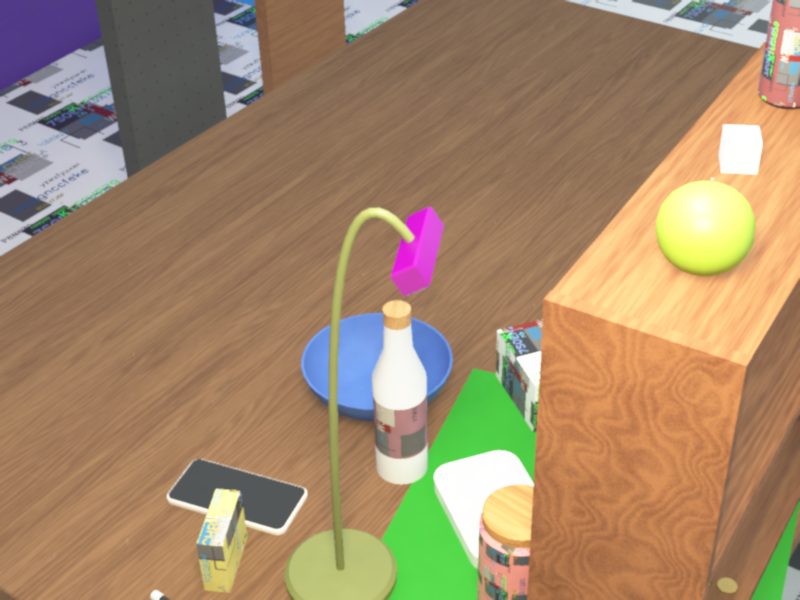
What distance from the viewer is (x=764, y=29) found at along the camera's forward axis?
3851 mm

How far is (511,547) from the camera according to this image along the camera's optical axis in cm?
117.5

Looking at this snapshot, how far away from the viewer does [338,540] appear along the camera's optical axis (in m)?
1.28

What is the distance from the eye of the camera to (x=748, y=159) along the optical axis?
3.460ft

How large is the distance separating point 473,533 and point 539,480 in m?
0.34

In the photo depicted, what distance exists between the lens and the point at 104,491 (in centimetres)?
143.5

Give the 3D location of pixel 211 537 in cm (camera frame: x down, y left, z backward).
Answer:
(24.4, 19.4, -127.6)

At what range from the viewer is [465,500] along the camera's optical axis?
4.604 feet

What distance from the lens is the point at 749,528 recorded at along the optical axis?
53.02 inches

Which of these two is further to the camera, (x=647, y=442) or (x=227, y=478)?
(x=227, y=478)

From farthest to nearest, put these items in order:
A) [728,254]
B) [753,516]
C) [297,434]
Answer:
[297,434] > [753,516] > [728,254]

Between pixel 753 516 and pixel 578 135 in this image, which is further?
pixel 578 135

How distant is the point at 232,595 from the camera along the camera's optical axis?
1.31 meters

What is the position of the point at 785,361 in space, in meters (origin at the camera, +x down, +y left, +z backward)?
(0.060, -0.377, -1.216)

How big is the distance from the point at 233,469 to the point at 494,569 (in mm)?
383

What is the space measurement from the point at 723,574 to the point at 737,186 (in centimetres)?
46.0

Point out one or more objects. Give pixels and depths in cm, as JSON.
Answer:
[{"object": "bottle", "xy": [399, 401], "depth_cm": 135.4}, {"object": "jar", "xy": [505, 543], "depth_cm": 117.3}]

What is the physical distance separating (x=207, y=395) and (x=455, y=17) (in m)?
1.17
